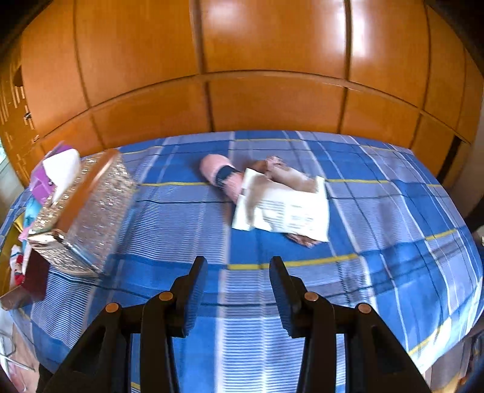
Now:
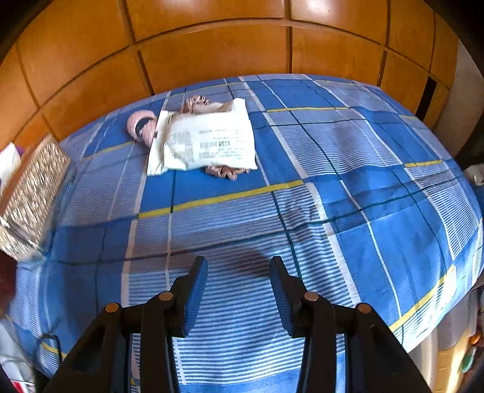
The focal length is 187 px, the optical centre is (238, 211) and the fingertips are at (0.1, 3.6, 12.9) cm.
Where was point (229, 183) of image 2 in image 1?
[306, 250]
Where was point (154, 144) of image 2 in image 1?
[242, 201]
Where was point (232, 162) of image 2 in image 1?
[312, 234]
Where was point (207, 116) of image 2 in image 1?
[299, 193]
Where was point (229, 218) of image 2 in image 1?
[308, 280]
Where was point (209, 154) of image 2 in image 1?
[297, 226]
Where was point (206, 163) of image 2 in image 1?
[290, 231]
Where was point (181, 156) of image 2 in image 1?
[270, 221]
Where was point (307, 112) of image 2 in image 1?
[359, 186]
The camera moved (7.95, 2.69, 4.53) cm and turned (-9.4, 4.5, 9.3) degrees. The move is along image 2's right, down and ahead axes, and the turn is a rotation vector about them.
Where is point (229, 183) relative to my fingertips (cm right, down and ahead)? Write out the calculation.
Match in image 1: (306, 250)
Lens distortion: too large to triangulate
Depth: about 18.1 cm
Right of the camera = (x - centre x) * depth / focal length = (229 - 238) * 18.1 / 187 = -0.9 cm
Down from the camera = (y - centre y) * depth / focal length = (183 - 211) * 18.1 / 187 = -2.7 cm
Offset = (right, down, depth) - fingertips = (-0.9, -2.7, 18.1) - (0.1, 3.6, 12.9) = (-1.0, -6.3, 5.2) cm
If I closed now, would that point be between the fingertips? no
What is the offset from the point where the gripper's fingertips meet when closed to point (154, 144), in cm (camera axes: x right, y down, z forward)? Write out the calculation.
Match in image 1: (242, 201)
Lens distortion: too large to triangulate
Depth: about 19.4 cm
Right of the camera: about -9.8 cm
Down from the camera: about -7.8 cm
Offset = (right, down, depth) - fingertips = (-9.8, -7.8, 19.4) - (0.1, 3.6, 12.9) = (-9.9, -11.4, 6.5) cm
If I closed now, would that point be between the fingertips? no
